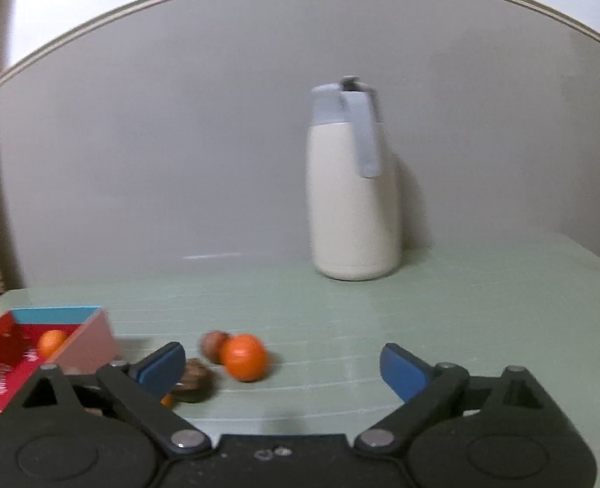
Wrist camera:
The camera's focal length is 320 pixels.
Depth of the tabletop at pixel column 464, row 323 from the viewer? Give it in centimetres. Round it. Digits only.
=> 29
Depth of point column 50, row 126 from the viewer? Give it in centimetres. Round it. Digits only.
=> 49
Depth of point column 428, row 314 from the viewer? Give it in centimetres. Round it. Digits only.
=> 32
